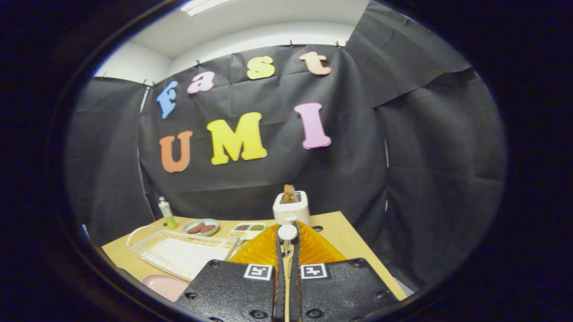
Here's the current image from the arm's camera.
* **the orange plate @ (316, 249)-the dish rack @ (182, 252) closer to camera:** the orange plate
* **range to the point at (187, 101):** 810mm
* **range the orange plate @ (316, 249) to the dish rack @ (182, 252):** 588mm
